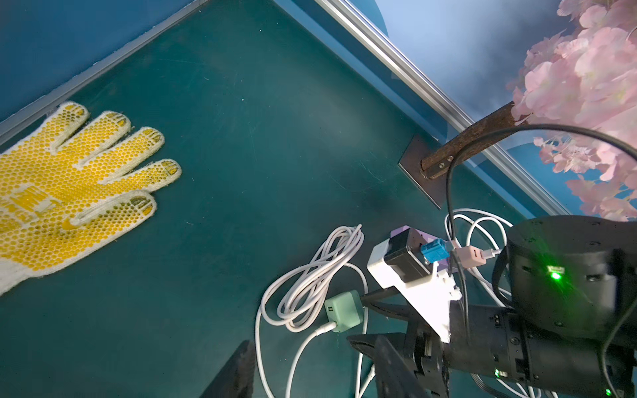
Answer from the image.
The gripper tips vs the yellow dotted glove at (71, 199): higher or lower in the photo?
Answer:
Lower.
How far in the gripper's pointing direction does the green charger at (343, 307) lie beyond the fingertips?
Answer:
Around 5.6 inches.
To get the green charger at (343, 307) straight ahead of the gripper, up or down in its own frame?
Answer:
Down.
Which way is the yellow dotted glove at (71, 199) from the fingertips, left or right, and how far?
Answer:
Left by 9.1 inches.
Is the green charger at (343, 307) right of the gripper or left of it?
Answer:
Right.
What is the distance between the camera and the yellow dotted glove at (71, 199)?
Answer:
Around 8.3 inches.
